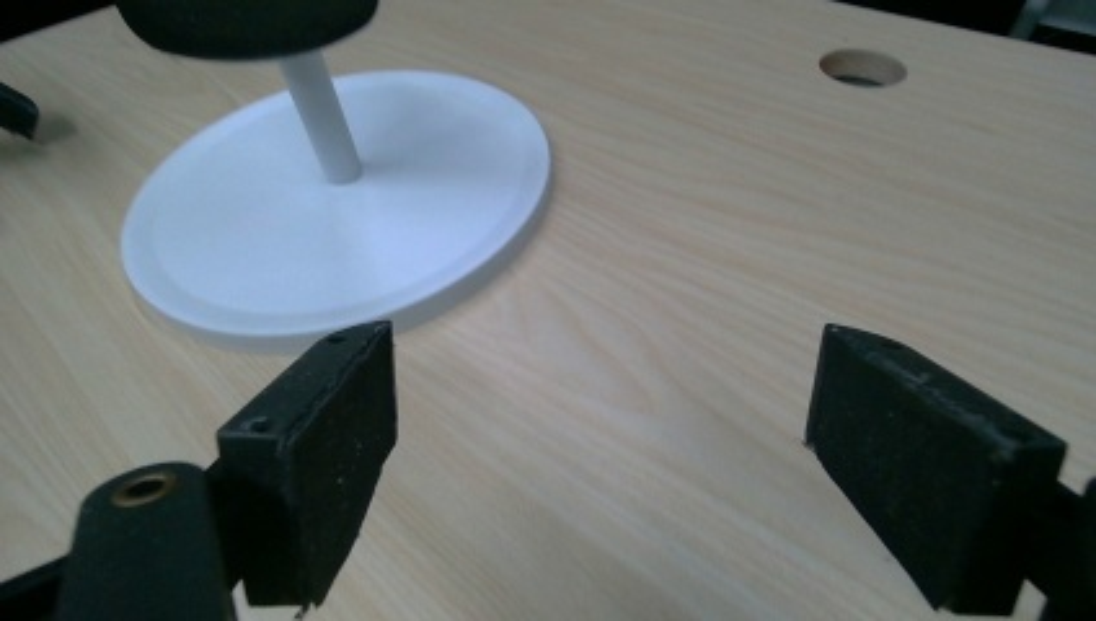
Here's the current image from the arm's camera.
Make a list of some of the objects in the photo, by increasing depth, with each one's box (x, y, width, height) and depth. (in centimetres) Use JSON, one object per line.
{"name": "black plastic object", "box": [57, 463, 176, 158], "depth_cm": 6.4}
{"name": "black plastic object", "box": [209, 323, 186, 282], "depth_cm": 7.9}
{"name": "black plastic object", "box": [806, 326, 290, 292], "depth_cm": 8.3}
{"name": "white round stand", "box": [121, 72, 430, 280], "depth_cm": 25.8}

